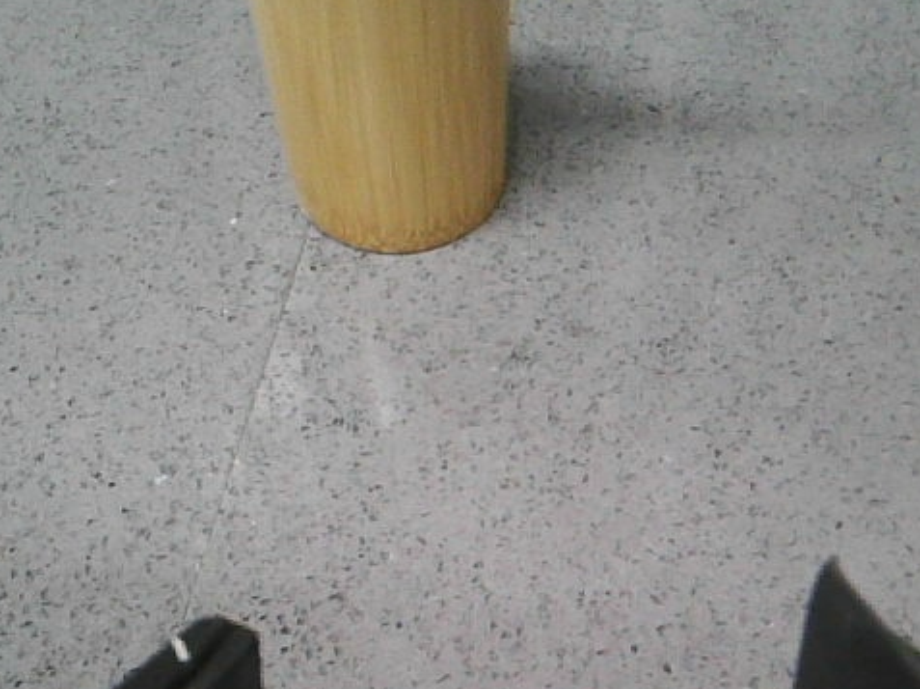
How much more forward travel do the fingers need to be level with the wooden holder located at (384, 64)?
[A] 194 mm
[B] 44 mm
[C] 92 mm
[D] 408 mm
[A] 194 mm
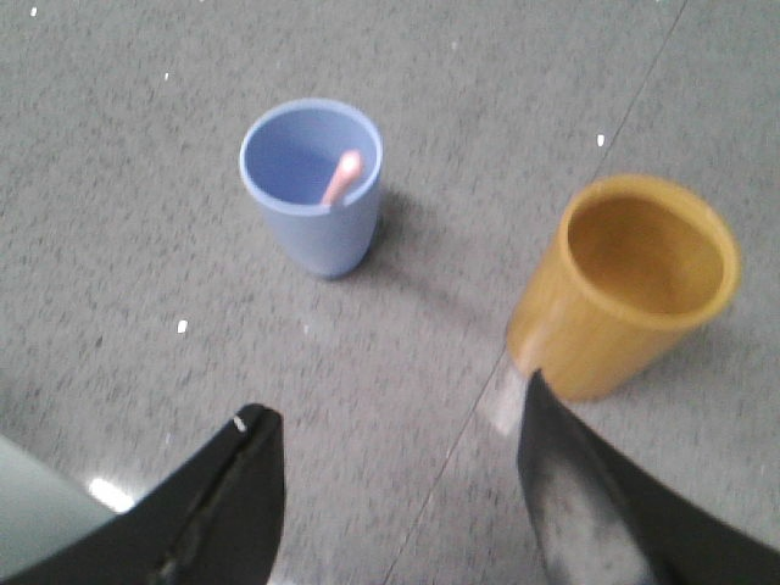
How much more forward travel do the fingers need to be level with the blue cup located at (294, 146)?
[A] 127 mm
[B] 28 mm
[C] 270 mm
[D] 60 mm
[C] 270 mm
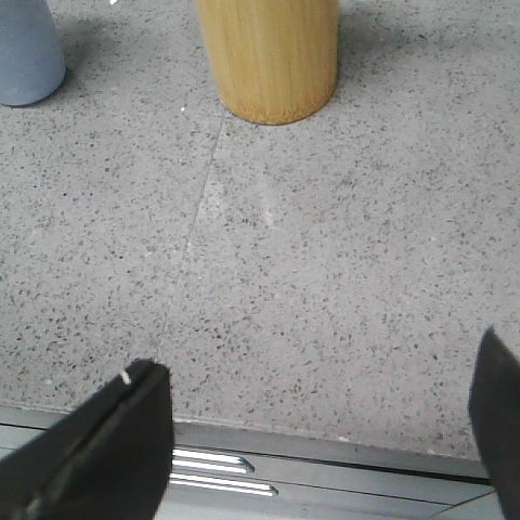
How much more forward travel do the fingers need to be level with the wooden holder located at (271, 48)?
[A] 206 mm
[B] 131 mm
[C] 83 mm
[A] 206 mm
